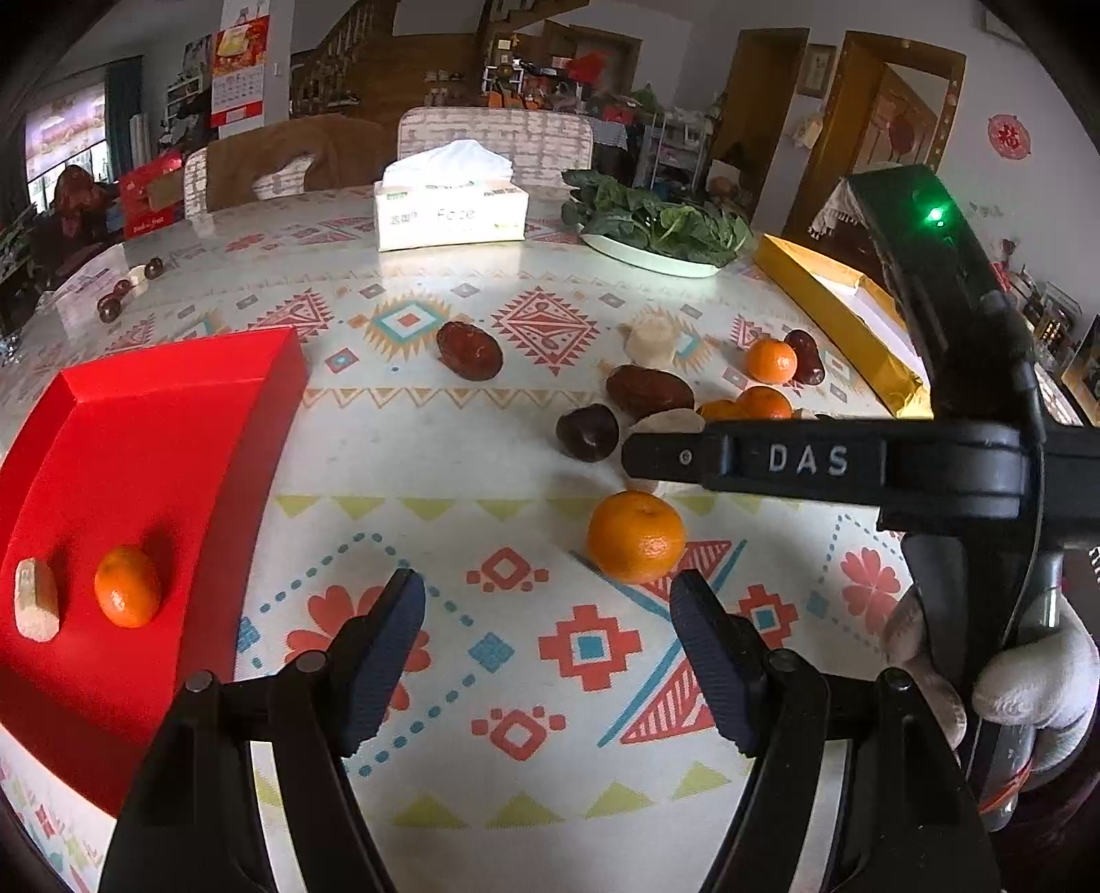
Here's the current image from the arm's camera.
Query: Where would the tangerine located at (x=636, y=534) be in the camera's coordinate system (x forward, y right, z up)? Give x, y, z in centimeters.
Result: 14.3, 3.0, -2.5
